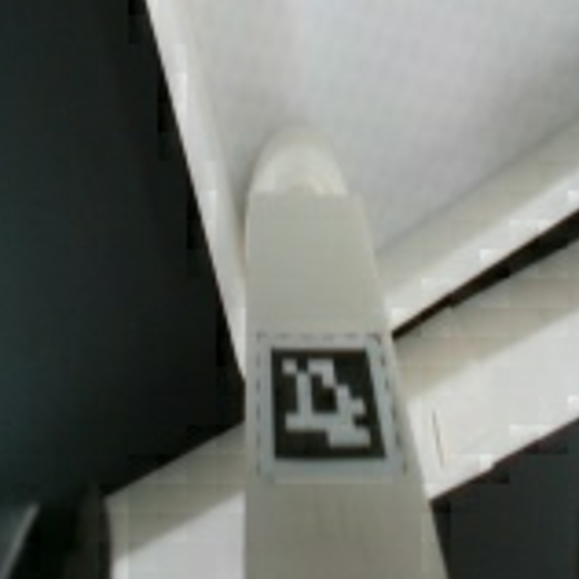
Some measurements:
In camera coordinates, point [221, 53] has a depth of 0.190 m.
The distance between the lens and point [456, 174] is 0.199 m.
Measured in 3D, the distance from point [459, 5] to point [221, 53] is 0.080 m.
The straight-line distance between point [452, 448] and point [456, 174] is 0.054 m.
